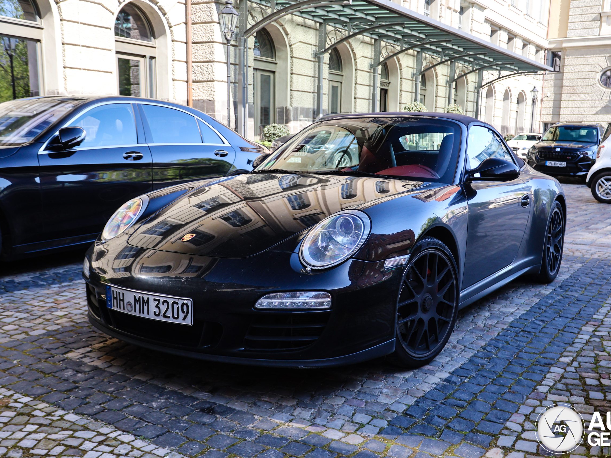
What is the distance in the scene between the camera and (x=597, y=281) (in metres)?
5.26

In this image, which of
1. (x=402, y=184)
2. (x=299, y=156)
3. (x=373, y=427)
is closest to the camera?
(x=373, y=427)

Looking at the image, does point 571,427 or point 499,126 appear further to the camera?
point 499,126

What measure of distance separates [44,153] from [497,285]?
366 centimetres

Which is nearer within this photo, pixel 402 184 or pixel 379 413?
pixel 379 413

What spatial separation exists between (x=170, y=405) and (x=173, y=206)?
1.19 meters

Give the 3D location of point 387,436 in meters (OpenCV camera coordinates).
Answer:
(0.34, 0.85, 2.44)

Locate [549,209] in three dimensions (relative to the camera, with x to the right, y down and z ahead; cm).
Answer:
(202, -16, 489)

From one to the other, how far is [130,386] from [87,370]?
0.32m

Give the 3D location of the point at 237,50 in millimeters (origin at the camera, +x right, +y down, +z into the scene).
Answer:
(-1736, -4577, 15324)

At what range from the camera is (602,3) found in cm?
3988

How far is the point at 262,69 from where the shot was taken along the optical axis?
17.2 meters

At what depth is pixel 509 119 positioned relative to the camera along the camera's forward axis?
120ft

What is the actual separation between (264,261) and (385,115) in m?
1.90

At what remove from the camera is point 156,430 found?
244 cm

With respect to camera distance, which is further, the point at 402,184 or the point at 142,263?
the point at 402,184

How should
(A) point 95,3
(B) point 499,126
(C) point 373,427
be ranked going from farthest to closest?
(B) point 499,126 → (A) point 95,3 → (C) point 373,427

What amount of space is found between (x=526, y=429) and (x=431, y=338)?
2.61 feet

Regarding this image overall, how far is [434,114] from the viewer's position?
4012 millimetres

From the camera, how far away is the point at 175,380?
116 inches

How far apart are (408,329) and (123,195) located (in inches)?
129

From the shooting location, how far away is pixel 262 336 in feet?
8.59

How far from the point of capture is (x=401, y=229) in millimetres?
2933
